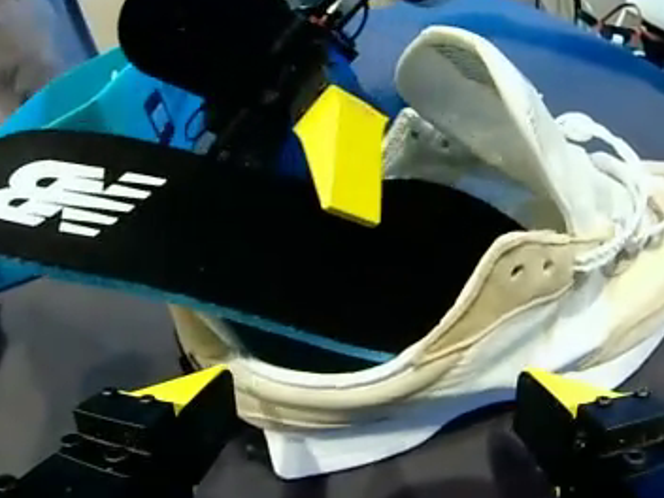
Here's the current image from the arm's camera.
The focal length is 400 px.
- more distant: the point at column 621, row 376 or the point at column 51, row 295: The point at column 51, row 295
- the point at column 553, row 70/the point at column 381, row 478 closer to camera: The point at column 381, row 478
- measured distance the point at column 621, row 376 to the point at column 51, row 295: 47 centimetres
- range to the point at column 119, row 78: 30 centimetres
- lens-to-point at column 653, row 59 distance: 80 centimetres
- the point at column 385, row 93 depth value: 45 centimetres
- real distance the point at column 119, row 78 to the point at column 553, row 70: 49 centimetres
